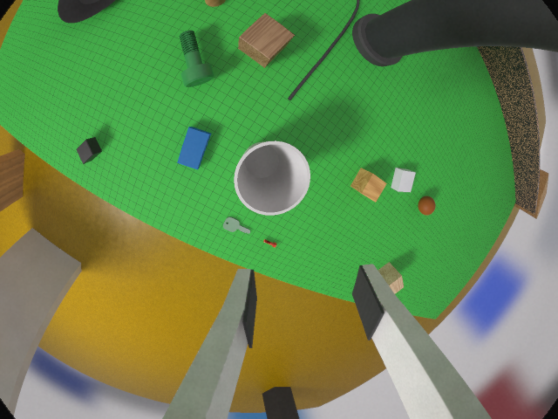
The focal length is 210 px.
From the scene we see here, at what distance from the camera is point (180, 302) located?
1.192 m

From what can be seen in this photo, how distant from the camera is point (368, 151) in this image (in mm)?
306

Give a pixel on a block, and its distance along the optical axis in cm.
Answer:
(193, 147), 24.1 cm

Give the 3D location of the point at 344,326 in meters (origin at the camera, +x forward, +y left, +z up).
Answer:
(1.709, -0.626, -1.115)

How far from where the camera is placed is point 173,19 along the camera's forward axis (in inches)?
6.67

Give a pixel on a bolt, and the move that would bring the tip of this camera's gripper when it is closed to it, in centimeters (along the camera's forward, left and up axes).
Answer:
[270,243], offset (25.7, 2.4, -2.5)

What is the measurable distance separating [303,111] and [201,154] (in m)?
0.147

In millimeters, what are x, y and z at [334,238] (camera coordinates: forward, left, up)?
(364, -99, -52)

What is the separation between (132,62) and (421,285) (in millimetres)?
860

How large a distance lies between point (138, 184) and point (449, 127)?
23.10 inches

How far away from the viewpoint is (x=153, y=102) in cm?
21.5

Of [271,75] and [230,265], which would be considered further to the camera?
[230,265]

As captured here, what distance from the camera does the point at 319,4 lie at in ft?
0.636

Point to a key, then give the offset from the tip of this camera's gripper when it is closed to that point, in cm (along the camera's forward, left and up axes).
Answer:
(234,225), offset (23.4, 7.7, 0.4)

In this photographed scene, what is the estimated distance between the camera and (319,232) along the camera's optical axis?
0.351 m

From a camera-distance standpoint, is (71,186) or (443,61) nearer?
(443,61)

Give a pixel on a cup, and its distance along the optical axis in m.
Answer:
(271, 177), 0.282 m

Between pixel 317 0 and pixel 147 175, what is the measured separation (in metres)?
0.356

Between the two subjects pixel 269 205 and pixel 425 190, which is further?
pixel 425 190

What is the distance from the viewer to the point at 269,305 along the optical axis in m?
1.344

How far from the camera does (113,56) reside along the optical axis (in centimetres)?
16.8
